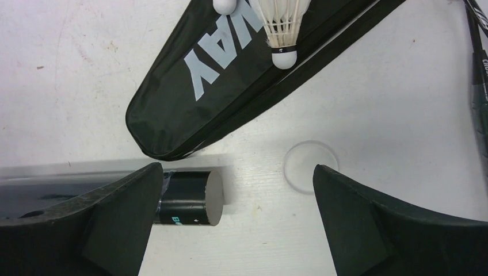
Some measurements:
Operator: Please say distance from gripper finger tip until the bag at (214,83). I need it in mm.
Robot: About 179 millimetres.
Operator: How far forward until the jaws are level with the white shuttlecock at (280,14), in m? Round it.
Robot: 0.17 metres ahead.
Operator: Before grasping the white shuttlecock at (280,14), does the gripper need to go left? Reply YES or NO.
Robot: NO
